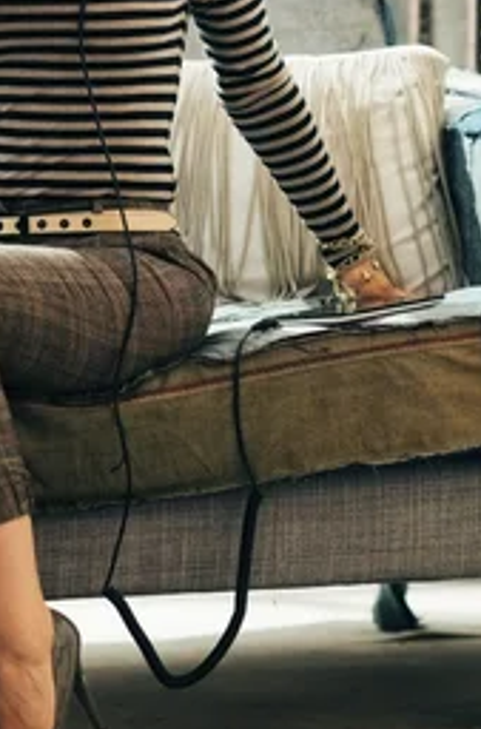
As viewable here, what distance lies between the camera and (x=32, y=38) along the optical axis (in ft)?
10.4

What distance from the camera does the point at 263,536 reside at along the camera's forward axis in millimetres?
3246

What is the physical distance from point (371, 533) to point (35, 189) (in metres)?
0.56

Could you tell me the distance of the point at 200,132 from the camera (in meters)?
3.68

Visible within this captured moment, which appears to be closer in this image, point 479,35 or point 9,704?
point 9,704

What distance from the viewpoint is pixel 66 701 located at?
3064mm

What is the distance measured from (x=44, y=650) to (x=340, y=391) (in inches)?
18.6

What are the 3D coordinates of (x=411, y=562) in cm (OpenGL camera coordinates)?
(20, -23, -330)

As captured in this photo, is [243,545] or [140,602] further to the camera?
[140,602]

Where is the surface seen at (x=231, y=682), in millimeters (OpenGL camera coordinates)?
(-12, -410, -3701)

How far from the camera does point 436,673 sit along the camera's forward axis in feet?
12.3

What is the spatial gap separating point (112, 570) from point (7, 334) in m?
0.34

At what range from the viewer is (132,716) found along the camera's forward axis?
11.6 feet

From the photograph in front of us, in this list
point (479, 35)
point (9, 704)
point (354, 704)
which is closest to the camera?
point (9, 704)

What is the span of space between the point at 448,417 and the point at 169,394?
0.34m

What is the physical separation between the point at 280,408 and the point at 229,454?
3.0 inches

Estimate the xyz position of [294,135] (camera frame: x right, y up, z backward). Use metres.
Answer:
(0.06, 0.27, -3.36)

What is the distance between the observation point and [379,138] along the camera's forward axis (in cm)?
363

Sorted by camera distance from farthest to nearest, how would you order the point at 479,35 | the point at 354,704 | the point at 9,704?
the point at 479,35 → the point at 354,704 → the point at 9,704

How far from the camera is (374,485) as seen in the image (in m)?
3.27

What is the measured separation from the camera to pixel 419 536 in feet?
10.8

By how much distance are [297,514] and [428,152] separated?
2.01ft
